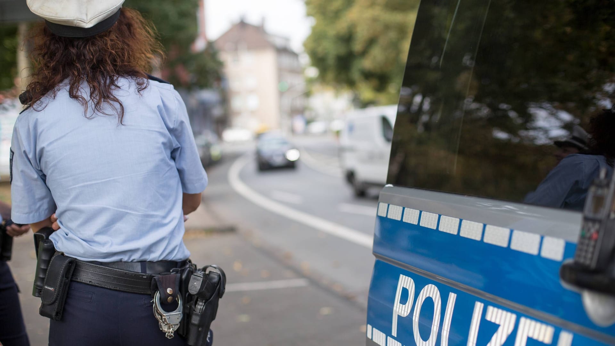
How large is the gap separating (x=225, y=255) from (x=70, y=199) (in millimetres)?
6090

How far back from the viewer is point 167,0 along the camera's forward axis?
1873 centimetres

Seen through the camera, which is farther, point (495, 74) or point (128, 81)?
point (495, 74)

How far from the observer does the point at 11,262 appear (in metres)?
6.97

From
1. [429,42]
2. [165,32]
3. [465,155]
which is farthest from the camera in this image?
[165,32]

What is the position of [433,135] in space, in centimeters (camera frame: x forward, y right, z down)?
(245, 54, -16)

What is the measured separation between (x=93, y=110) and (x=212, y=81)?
25.4 meters

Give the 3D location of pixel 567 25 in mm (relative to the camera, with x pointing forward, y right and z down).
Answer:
(2922, 1332, -754)

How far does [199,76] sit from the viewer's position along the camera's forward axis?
85.0 feet

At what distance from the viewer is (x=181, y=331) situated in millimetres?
1932

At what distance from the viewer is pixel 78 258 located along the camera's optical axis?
183 centimetres

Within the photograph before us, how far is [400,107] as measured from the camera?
2393 millimetres

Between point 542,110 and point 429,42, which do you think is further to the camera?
point 542,110

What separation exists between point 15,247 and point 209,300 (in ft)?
23.6

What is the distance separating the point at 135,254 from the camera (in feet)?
5.97

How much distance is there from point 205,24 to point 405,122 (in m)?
62.9

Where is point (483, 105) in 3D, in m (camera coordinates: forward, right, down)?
(3.07, 0.95, -0.36)

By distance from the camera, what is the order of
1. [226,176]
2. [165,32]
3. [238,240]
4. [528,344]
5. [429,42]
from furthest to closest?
[226,176], [165,32], [238,240], [429,42], [528,344]

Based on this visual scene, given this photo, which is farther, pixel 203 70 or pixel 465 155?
pixel 203 70

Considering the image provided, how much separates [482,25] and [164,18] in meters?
17.0

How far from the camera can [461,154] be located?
267 cm

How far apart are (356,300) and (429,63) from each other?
379 cm

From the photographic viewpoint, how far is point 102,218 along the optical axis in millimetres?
1781
